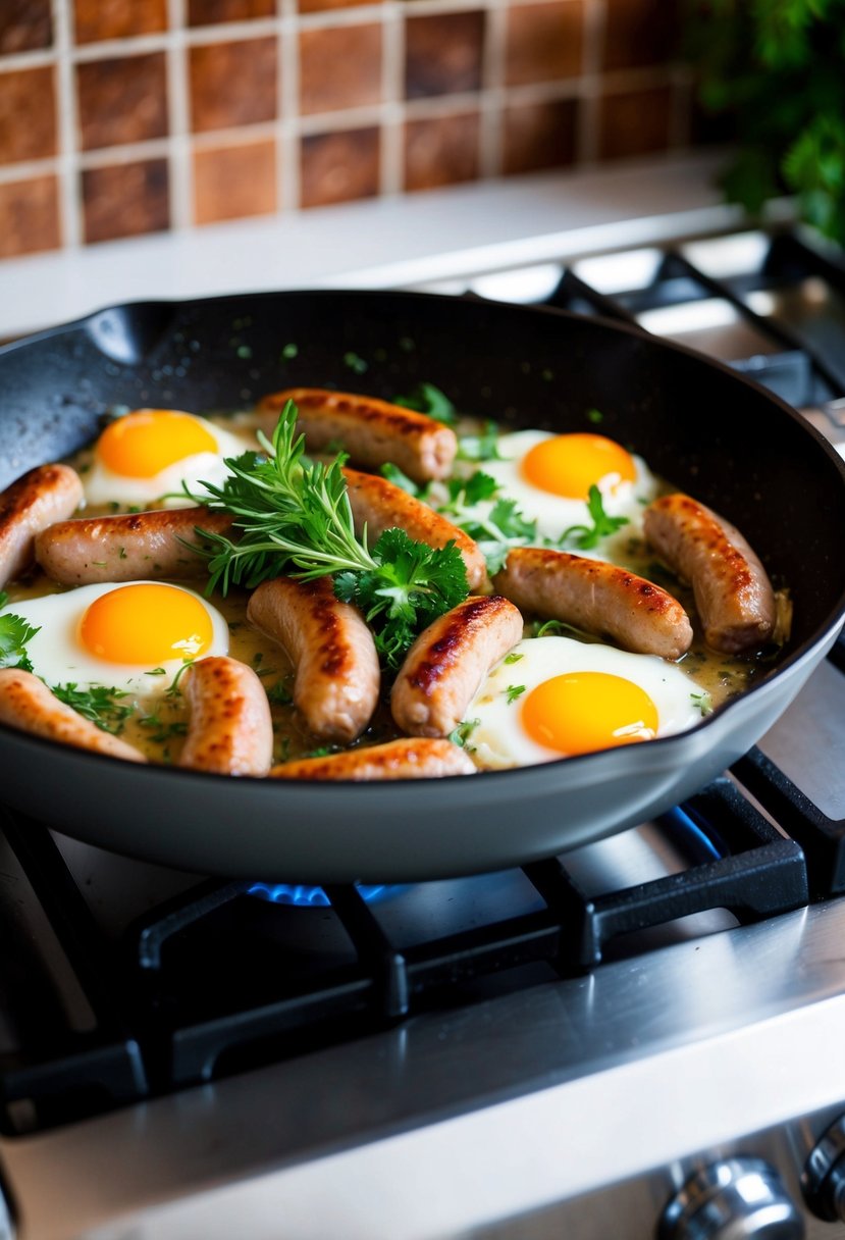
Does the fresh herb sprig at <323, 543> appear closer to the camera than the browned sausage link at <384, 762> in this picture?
No
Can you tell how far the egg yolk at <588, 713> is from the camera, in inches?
It's 32 in away.
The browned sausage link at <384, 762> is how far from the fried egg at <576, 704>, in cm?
About 11 cm, straight-line.
